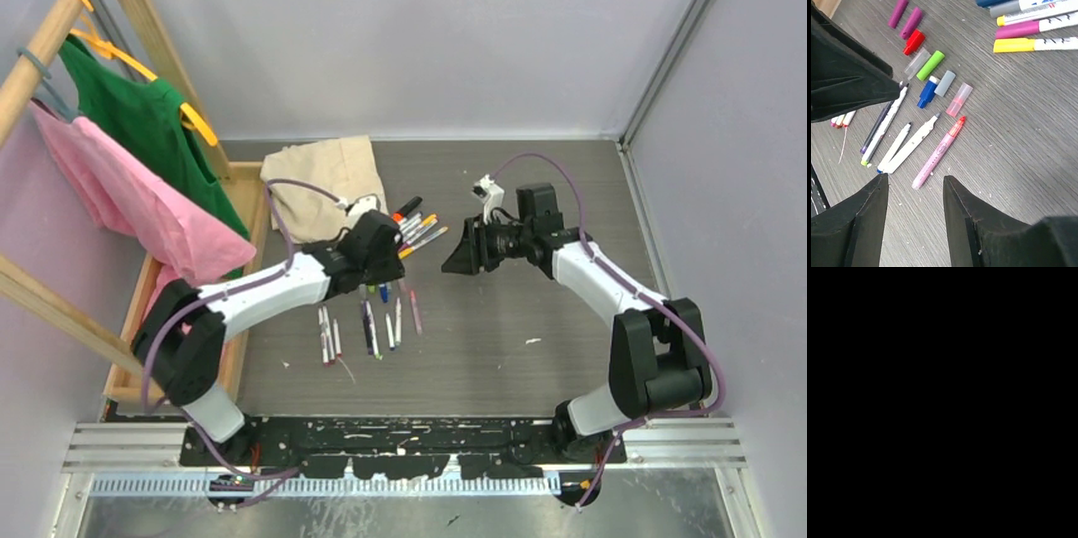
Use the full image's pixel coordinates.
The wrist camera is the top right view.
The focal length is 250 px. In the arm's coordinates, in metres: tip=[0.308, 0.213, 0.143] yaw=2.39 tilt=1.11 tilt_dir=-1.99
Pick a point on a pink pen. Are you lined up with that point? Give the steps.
Pink pen: pixel (938, 155)
Going straight down, the gripper lands at: (986, 181)
Gap right in the picture ~ -0.052 m
Gap up in the picture ~ 0.031 m
Picture right, in the arm's axes = (cos(yaw), sin(yaw)) = (cos(2.39), sin(2.39)) = (-0.731, 0.683)
Picture up, in the arm's axes = (-sin(yaw), cos(yaw)) = (-0.683, -0.731)
Move = gap right * picture right + gap up * picture up = -0.052 * (-0.731, 0.683) + 0.031 * (-0.683, -0.731) = (0.017, -0.058) m
Goal = tip + move = (0.308, 0.213) + (0.017, -0.058) = (0.325, 0.155) m
Distance to move = sqrt(0.017**2 + (-0.058)**2) = 0.060 m
Lined up (within 0.02 m)? 0.060 >= 0.02, so no
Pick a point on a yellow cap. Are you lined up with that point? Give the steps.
Yellow cap: pixel (1016, 45)
Going straight down, the gripper lands at: (986, 181)
Gap right in the picture ~ 0.041 m
Gap up in the picture ~ 0.133 m
Picture right, in the arm's axes = (cos(yaw), sin(yaw)) = (cos(2.39), sin(2.39)) = (-0.731, 0.683)
Picture up, in the arm's axes = (-sin(yaw), cos(yaw)) = (-0.683, -0.731)
Move = gap right * picture right + gap up * picture up = 0.041 * (-0.731, 0.683) + 0.133 * (-0.683, -0.731) = (-0.121, -0.069) m
Goal = tip + move = (0.308, 0.213) + (-0.121, -0.069) = (0.187, 0.144) m
Distance to move = sqrt((-0.121)**2 + (-0.069)**2) = 0.139 m
Lined up (within 0.02 m)? 0.139 >= 0.02, so no
